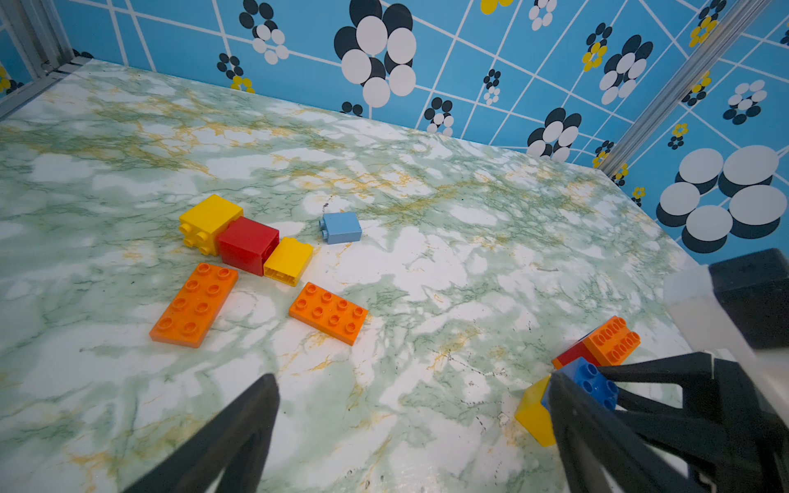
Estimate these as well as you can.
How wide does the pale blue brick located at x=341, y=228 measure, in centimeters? About 4.5 centimeters.
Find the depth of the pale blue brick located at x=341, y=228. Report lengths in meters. About 0.319 meters.
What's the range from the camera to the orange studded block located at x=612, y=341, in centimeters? About 27.6 centimeters.
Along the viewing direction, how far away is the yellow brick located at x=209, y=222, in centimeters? About 25.2 centimeters.
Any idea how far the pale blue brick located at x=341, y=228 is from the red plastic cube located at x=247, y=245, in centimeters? About 9.9 centimeters.
